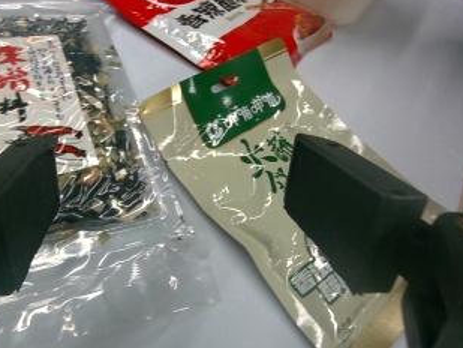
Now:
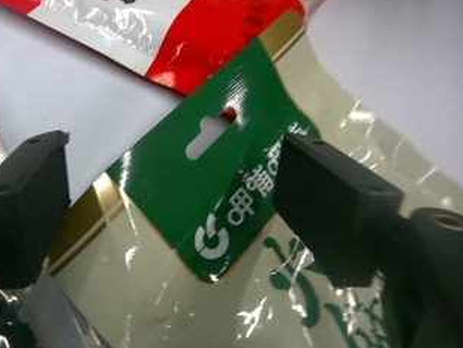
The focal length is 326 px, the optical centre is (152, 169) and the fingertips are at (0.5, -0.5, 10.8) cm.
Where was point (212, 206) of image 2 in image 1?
[218, 116]
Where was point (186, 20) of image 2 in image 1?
[225, 40]
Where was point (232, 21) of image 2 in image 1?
[251, 44]
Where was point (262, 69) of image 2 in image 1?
[256, 62]
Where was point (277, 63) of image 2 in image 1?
[266, 62]
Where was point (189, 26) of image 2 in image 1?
[227, 43]
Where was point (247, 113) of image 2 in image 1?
[244, 80]
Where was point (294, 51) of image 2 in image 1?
[278, 59]
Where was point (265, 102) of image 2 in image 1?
[255, 78]
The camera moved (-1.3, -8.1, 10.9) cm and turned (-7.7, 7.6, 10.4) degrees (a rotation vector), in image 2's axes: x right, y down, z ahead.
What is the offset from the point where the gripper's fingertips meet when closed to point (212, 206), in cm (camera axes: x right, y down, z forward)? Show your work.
Match in image 1: (218, 116)
Lens distortion: small
Corrected for the turn = (218, 116) rotated by (7.7, -7.6, -10.4) degrees = (161, 64)
Shift in y = 64 − 206 = -142 px
Pixels from centre = 64 − 169 = -105 px
Depth = (focal length × move down − pixels from centre × move ahead) ÷ shift = (326 × (-8.1) − (-105) × 10.9) ÷ (-142) = (-2640.6 − (-1144.5)) ÷ (-142) = -1496.1 ÷ (-142) = 10.5 cm
Right of the camera = (x − centre x) × depth ÷ focal length = (212 − 152) × 10.5 ÷ 326 = 1.9 cm
Down from the camera = (y − centre y) × depth ÷ focal length = (206 − 169) × 10.5 ÷ 326 = 1.2 cm
From the fingertips = (right, down, depth) − fingertips = (1.9, 1.2, 10.5) − (0.5, -0.5, 10.8) = (1.4, 1.7, -0.3) cm
Between the fingers? maybe
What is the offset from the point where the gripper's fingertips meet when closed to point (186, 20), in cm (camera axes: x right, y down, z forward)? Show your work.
Match in image 1: (225, 40)
Lens distortion: small
Corrected for the turn = (225, 40) rotated by (7.7, -7.6, -10.4) degrees = (155, -19)
Shift in y = -19 − 20 = -39 px
Pixels from centre = -19 − 169 = -188 px
Depth = (focal length × move down − pixels from centre × move ahead) ÷ shift = (326 × (-8.1) − (-188) × 10.9) ÷ (-39) = (-2640.6 − (-2049.2)) ÷ (-39) = -591.4 ÷ (-39) = 15.2 cm
Right of the camera = (x − centre x) × depth ÷ focal length = (186 − 152) × 15.2 ÷ 326 = 1.6 cm
Down from the camera = (y − centre y) × depth ÷ focal length = (20 − 169) × 15.2 ÷ 326 = -6.9 cm
From the fingertips = (right, down, depth) − fingertips = (1.6, -6.9, 15.2) − (0.5, -0.5, 10.8) = (1.1, -6.4, 4.4) cm
Between the fingers? no
